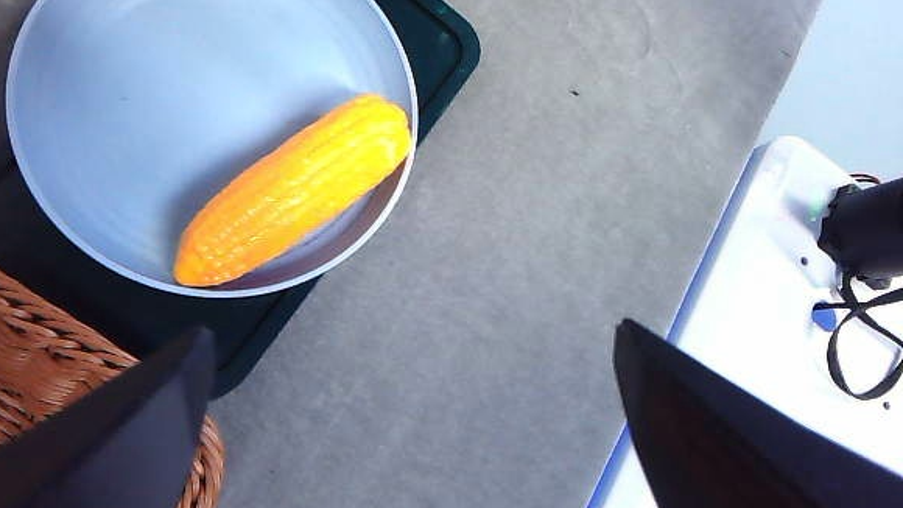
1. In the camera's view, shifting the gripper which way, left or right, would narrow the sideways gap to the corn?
Left.
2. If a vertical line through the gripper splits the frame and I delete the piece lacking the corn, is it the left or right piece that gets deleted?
Right.
